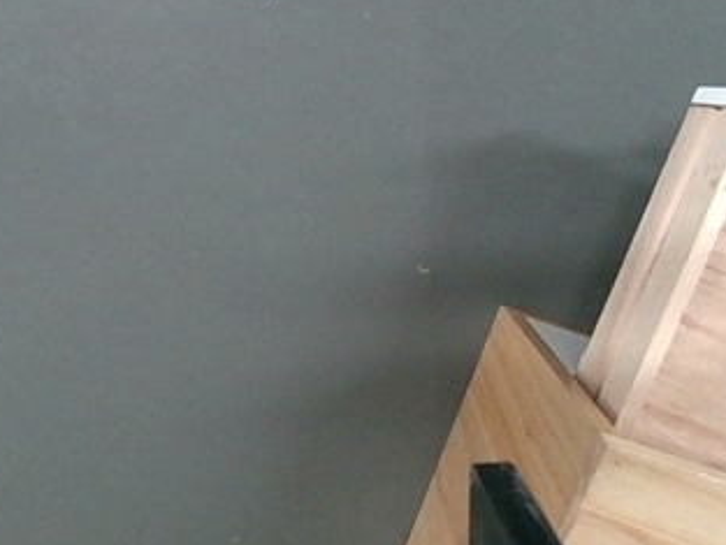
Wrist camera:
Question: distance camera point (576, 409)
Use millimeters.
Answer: It's 441 millimeters away.

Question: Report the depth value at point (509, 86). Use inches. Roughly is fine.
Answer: Estimated at 22 inches.

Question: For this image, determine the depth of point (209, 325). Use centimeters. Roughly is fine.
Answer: It's about 60 centimeters away.

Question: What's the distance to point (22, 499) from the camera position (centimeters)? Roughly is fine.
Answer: The depth is 62 centimeters.

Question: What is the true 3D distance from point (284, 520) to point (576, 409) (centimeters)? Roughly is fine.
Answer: That's roughly 27 centimeters.

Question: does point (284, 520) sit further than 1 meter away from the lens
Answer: No.

